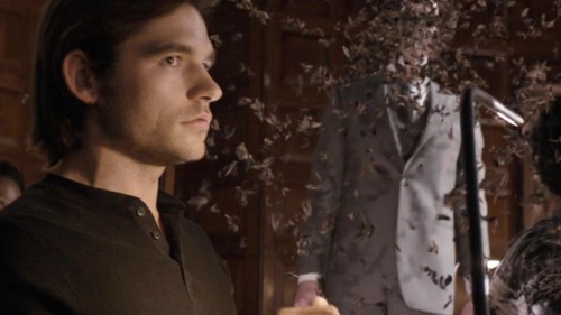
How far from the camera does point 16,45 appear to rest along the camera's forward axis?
216 inches

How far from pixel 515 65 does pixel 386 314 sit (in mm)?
3515

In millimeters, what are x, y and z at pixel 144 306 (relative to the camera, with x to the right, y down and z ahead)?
(-142, 156, 1125)

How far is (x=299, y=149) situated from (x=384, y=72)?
255 cm

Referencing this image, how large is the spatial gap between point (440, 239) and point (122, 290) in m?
2.21

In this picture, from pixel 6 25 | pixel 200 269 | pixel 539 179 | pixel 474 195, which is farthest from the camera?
pixel 6 25

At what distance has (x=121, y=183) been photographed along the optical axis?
1.26 metres

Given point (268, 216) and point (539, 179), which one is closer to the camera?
point (539, 179)

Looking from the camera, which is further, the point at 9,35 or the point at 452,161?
the point at 9,35

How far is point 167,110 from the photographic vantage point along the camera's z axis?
4.13ft

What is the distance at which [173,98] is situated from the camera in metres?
1.26

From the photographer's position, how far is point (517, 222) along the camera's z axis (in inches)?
243

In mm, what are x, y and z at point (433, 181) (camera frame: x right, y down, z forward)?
(465, 71, 3246)

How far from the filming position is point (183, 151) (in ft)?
4.14

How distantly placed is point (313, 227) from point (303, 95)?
8.93ft

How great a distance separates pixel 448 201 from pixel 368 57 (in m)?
0.59

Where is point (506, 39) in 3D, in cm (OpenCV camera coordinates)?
(135, -70, 636)

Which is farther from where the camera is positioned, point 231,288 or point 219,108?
point 219,108

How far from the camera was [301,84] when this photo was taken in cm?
585

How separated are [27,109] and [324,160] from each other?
2.74 m

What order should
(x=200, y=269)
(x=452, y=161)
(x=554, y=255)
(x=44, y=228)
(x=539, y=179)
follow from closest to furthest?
(x=44, y=228) < (x=200, y=269) < (x=554, y=255) < (x=539, y=179) < (x=452, y=161)

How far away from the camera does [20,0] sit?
5.48 m

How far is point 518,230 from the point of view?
6.10 m
